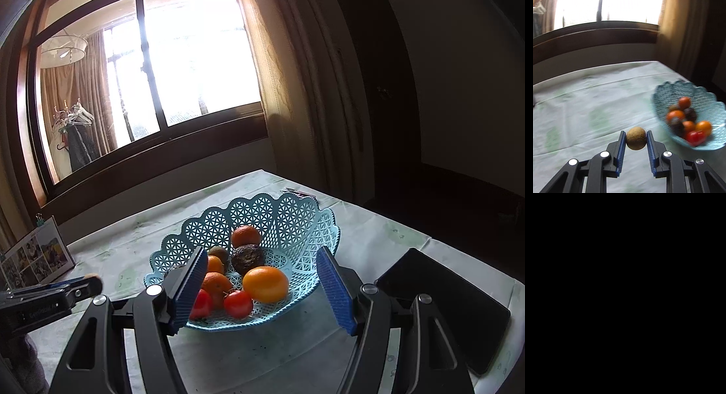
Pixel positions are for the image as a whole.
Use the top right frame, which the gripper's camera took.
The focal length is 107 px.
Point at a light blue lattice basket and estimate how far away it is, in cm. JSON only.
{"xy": [674, 91], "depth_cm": 29.0}
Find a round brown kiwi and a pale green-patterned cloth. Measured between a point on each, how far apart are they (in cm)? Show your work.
Round brown kiwi: pixel (636, 138), depth ≈ 11.1 cm
Pale green-patterned cloth: pixel (576, 117), depth ≈ 23.0 cm
Gap in the image plane ≈ 14.4 cm
Depth gap = 23.0 − 11.1 = 11.9 cm
Distance = √(gap in the image plane² + depth gap²) = √(14.4² + 11.9²) = 18.7 cm
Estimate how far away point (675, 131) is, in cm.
17.2
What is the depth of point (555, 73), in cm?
51.5
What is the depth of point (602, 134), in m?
0.208
